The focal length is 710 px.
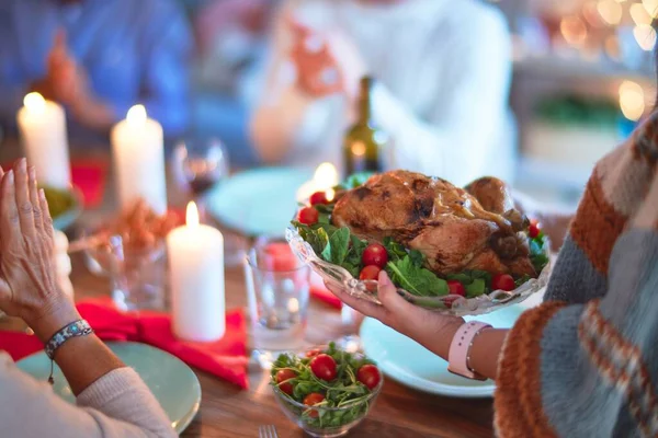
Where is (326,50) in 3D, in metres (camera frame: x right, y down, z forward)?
(-0.01, -0.46, 1.94)

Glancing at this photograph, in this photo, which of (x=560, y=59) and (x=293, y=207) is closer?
(x=293, y=207)

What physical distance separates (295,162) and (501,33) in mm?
797

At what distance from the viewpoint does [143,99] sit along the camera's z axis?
3170 mm

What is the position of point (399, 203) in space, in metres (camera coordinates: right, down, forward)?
(0.10, -0.02, 0.96)

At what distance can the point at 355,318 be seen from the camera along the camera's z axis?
121 cm

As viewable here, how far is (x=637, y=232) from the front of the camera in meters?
0.70

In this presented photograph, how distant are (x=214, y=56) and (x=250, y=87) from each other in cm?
28

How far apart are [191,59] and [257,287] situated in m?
2.86

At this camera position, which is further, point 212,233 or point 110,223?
point 110,223

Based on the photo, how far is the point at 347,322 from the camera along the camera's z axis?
47.6 inches

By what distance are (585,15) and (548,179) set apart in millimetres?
778

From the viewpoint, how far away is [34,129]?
5.12 feet

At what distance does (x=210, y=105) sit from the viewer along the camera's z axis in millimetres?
3693

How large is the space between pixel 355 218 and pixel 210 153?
0.69 m

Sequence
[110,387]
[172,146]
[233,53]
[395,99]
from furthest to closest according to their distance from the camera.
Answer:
[233,53], [172,146], [395,99], [110,387]

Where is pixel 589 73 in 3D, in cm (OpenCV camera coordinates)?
(120, -67, 326)

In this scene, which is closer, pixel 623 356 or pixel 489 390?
pixel 623 356

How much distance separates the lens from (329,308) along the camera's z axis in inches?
49.4

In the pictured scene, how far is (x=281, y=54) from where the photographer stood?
94.6 inches

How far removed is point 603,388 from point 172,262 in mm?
689

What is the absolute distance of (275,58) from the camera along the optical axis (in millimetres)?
2428

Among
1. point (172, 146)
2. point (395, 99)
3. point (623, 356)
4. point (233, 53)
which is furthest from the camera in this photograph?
point (233, 53)
